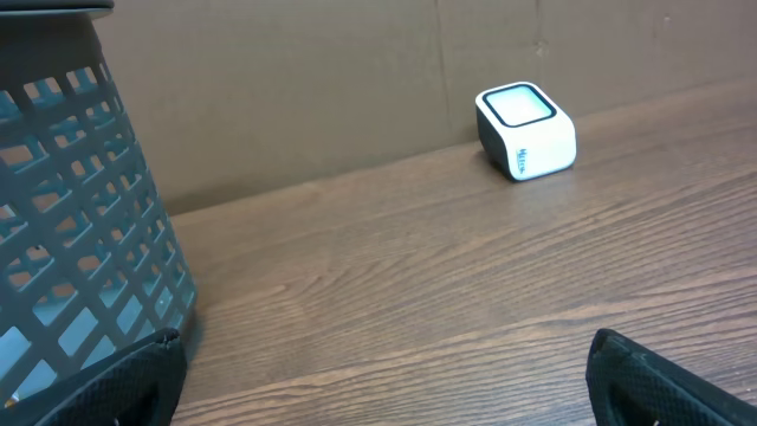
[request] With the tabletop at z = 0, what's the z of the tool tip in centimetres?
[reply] 16.8cm
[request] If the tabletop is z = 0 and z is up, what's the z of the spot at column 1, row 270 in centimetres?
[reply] 17.2cm
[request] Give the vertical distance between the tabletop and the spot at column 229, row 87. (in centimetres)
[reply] 16.7cm
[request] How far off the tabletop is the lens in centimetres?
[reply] 24.3cm
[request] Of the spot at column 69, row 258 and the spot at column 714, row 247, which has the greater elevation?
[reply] the spot at column 69, row 258
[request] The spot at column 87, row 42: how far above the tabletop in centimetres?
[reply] 25.4cm
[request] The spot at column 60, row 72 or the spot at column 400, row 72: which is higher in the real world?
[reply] the spot at column 60, row 72
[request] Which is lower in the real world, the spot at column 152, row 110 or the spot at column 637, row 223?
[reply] the spot at column 637, row 223
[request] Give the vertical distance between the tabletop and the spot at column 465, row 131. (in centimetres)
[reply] 1.7cm
